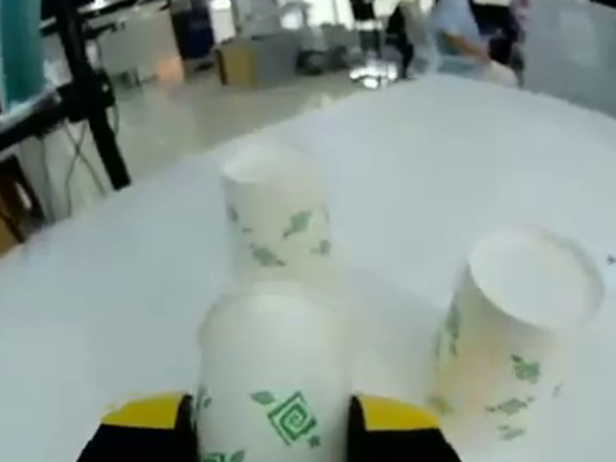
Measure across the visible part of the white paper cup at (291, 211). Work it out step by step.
True size ~ 5.7 cm
Endpoints: (227, 219), (327, 208)
Size in pixels = sqrt((327 - 227)**2 + (219 - 208)**2) = 101 px
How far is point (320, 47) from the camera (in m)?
4.132
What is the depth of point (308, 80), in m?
4.362
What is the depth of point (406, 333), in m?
0.182
